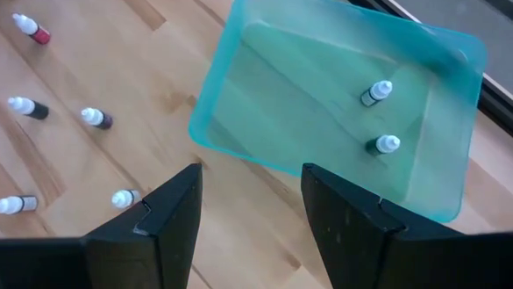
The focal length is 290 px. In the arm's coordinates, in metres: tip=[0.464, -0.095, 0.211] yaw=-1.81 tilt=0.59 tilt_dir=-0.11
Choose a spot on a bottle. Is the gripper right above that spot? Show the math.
Bottle: pixel (26, 25)
Going straight down, the gripper lands at: (257, 190)
Error right in the image ≈ -0.265 m
Error up in the image ≈ 0.186 m
Image right, in the arm's axes = (cos(yaw), sin(yaw)) = (cos(-1.81), sin(-1.81)) = (-0.237, -0.972)
Image up, in the arm's axes = (-sin(yaw), cos(yaw)) = (0.972, -0.237)
Move = error right × image right + error up × image up = -0.265 × (-0.237, -0.972) + 0.186 × (0.972, -0.237) = (0.244, 0.213) m
New position = tip + move = (0.464, -0.095) + (0.244, 0.213) = (0.708, 0.118) m
Length of the move = √(0.244² + 0.213²) = 0.324 m
Lined up (within 0.02 m)? 0.324 ≥ 0.02, so no
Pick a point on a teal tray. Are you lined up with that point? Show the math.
Teal tray: pixel (309, 47)
Going straight down, the gripper lands at: (257, 190)
Error right in the image ≈ 0.066 m
Error up in the image ≈ 0.173 m
Image right, in the arm's axes = (cos(yaw), sin(yaw)) = (cos(-1.81), sin(-1.81)) = (-0.237, -0.972)
Image up, in the arm's axes = (-sin(yaw), cos(yaw)) = (0.972, -0.237)
Move = error right × image right + error up × image up = 0.066 × (-0.237, -0.972) + 0.173 × (0.972, -0.237) = (0.153, -0.105) m
New position = tip + move = (0.464, -0.095) + (0.153, -0.105) = (0.617, -0.200) m
Length of the move = √(0.153² + (-0.105)²) = 0.186 m
Lined up (within 0.02 m)? 0.186 ≥ 0.02, so no
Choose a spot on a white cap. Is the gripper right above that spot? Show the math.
White cap: pixel (20, 104)
Going straight down, the gripper lands at: (257, 190)
Error right in the image ≈ -0.253 m
Error up in the image ≈ 0.089 m
Image right, in the arm's axes = (cos(yaw), sin(yaw)) = (cos(-1.81), sin(-1.81)) = (-0.237, -0.972)
Image up, in the arm's axes = (-sin(yaw), cos(yaw)) = (0.972, -0.237)
Move = error right × image right + error up × image up = -0.253 × (-0.237, -0.972) + 0.089 × (0.972, -0.237) = (0.146, 0.225) m
New position = tip + move = (0.464, -0.095) + (0.146, 0.225) = (0.610, 0.130) m
Length of the move = √(0.146² + 0.225²) = 0.268 m
Lined up (within 0.02 m)? 0.268 ≥ 0.02, so no
